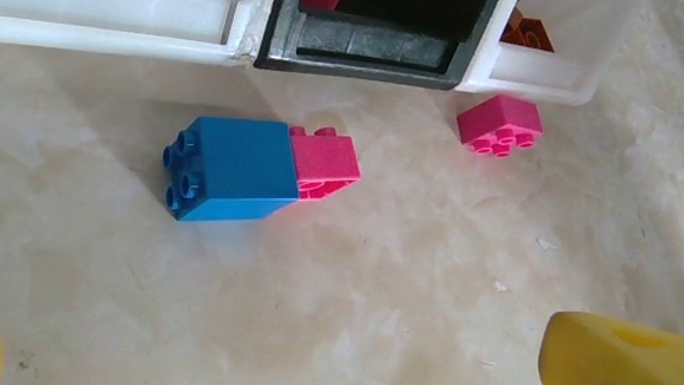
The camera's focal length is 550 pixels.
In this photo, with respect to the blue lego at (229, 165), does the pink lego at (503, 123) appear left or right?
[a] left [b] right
b

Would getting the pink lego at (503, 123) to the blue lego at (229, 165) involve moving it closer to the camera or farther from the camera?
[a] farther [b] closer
b

